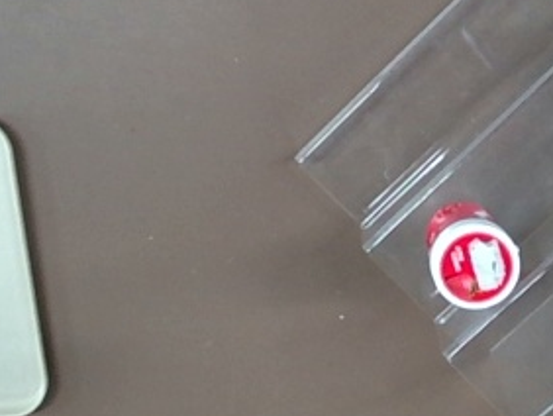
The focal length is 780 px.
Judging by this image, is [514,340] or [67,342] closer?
[514,340]

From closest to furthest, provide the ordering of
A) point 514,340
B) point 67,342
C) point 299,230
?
1. point 514,340
2. point 299,230
3. point 67,342

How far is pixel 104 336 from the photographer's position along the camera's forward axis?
0.678m

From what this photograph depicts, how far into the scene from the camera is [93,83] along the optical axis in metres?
0.636

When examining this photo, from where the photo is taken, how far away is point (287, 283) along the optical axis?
0.644m

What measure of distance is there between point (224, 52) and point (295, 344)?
0.802ft

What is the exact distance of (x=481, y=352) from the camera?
611 millimetres

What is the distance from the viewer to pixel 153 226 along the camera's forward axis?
65.3 cm

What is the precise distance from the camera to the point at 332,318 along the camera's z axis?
64.3 centimetres

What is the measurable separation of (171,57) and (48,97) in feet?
0.339

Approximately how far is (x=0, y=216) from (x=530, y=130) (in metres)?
0.429

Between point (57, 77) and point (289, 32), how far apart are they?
18.6 centimetres

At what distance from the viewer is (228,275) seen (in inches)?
25.63

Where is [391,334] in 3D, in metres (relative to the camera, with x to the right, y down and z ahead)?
(0.095, 0.105, 0.639)

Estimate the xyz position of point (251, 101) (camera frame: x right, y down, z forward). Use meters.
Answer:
(-0.019, -0.084, 0.620)

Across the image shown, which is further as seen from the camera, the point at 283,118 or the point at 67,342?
the point at 67,342

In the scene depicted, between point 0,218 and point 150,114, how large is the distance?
149mm

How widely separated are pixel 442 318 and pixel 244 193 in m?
0.188

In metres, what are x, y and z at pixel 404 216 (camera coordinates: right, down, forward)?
(0.099, 0.007, 0.597)

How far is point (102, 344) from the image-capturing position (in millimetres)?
680

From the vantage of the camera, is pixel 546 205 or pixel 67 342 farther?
pixel 67 342

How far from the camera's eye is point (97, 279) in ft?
2.195

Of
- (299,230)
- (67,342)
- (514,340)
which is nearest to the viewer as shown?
(514,340)
